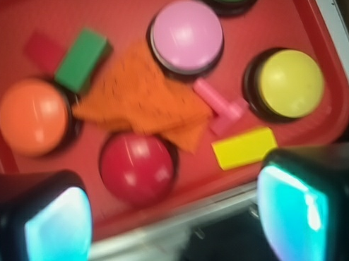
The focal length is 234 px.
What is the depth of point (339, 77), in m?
0.265
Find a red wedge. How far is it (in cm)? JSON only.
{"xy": [43, 51], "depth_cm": 25.0}
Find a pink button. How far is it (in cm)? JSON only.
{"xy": [187, 37], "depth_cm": 23.0}
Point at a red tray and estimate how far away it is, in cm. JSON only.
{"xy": [299, 14], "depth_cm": 27.5}
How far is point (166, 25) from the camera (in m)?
0.230
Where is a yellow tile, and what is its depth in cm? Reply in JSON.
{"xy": [243, 147], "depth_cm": 25.2}
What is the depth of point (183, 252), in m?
0.222
